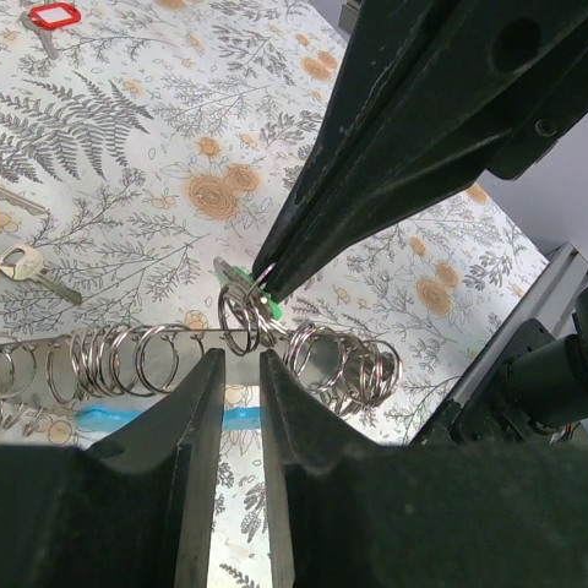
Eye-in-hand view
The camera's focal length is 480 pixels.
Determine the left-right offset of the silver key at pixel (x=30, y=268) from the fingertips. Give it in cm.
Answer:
Left 12 centimeters.
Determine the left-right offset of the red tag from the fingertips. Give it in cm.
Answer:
Left 16 centimeters.
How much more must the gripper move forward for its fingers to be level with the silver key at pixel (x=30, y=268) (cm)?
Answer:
11 centimeters.
